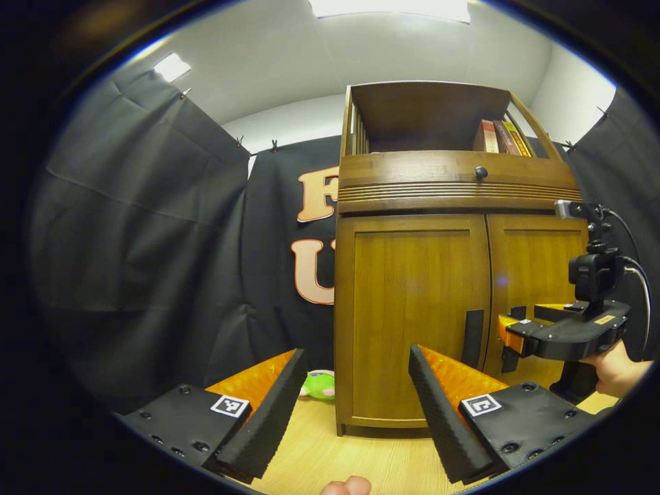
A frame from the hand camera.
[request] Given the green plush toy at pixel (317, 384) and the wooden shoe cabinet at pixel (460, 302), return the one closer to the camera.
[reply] wooden shoe cabinet
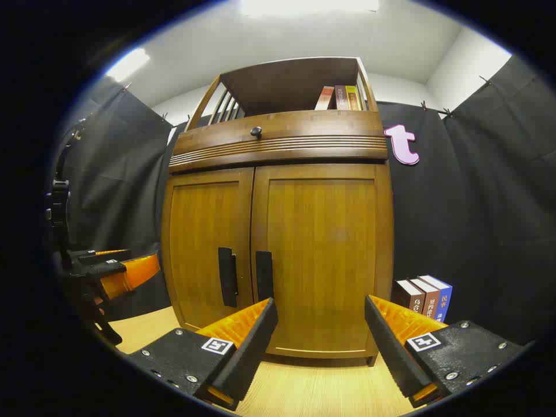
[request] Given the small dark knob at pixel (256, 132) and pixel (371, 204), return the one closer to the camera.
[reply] pixel (371, 204)
